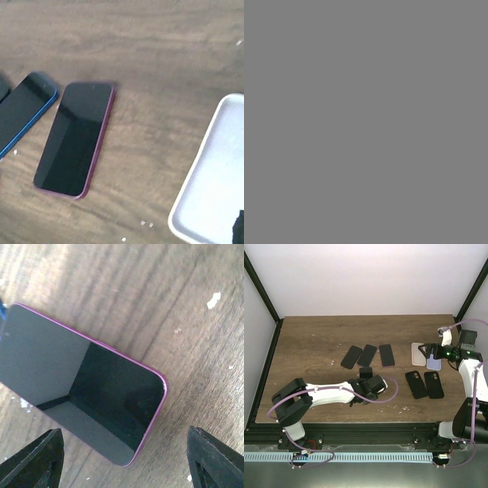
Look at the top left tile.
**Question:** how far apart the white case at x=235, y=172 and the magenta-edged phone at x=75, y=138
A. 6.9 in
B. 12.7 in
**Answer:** A

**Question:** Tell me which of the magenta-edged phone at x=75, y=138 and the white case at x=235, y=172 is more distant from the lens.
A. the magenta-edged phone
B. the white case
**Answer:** A

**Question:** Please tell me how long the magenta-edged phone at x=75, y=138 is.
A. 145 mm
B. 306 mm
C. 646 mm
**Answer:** A

